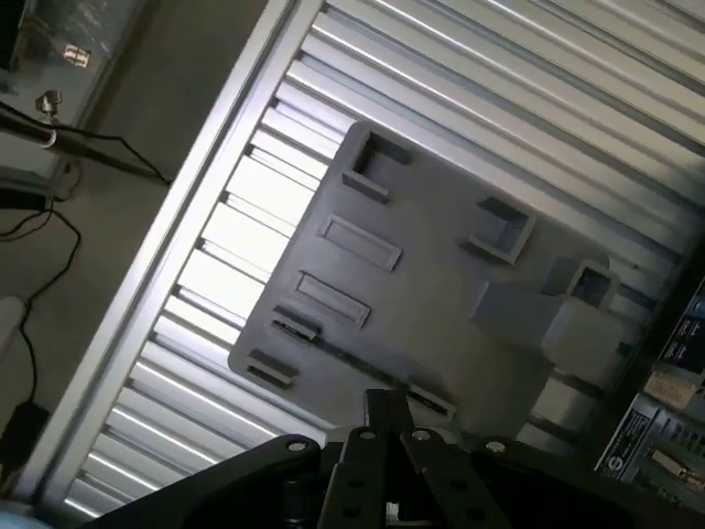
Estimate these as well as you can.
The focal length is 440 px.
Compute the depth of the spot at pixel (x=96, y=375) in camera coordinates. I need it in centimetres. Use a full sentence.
The z-distance from the camera to the spot at pixel (x=96, y=375) is 33.0 cm.

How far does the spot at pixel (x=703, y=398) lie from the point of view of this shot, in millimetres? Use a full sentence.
The spot at pixel (x=703, y=398) is at a depth of 259 mm.

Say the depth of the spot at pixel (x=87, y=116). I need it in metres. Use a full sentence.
Seen from the camera, the spot at pixel (x=87, y=116) lies at a depth of 1.100 m.

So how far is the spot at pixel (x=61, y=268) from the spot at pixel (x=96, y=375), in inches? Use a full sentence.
The 3D distance between the spot at pixel (x=61, y=268) and the spot at pixel (x=96, y=375) comes to 42.9 in.

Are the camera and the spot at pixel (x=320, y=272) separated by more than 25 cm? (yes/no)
Yes

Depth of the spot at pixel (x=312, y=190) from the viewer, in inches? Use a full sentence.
The estimated depth of the spot at pixel (x=312, y=190) from the camera is 12.8 in.

